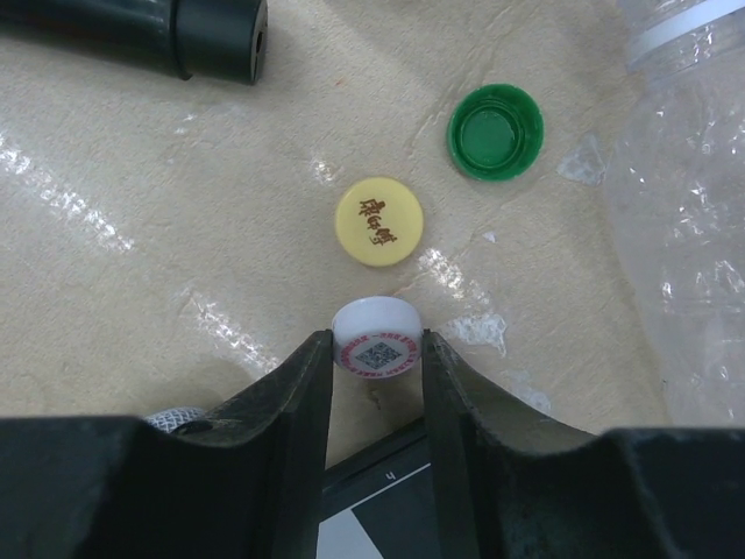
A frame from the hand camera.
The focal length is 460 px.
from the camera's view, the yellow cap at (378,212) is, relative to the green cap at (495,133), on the left.
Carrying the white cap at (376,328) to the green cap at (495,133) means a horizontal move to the right in the frame.
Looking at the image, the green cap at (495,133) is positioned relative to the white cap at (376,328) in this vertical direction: up.
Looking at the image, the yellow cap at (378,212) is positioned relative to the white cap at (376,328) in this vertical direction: up.
